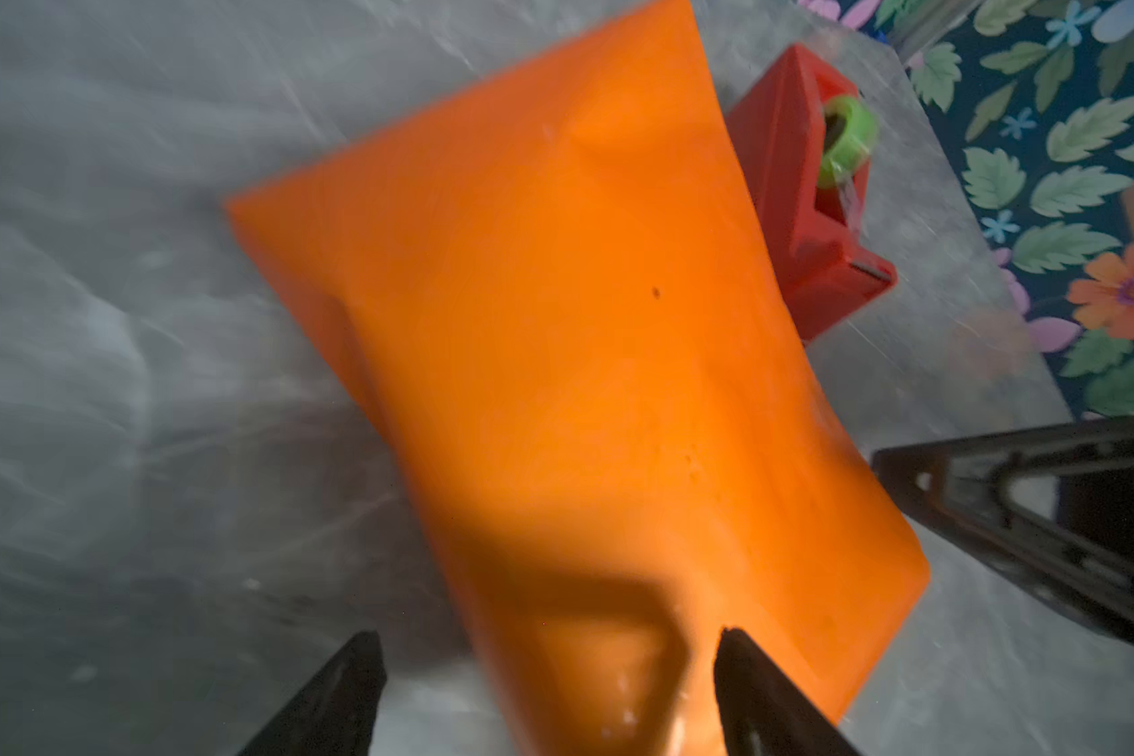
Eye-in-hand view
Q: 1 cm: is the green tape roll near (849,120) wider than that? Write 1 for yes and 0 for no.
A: 1
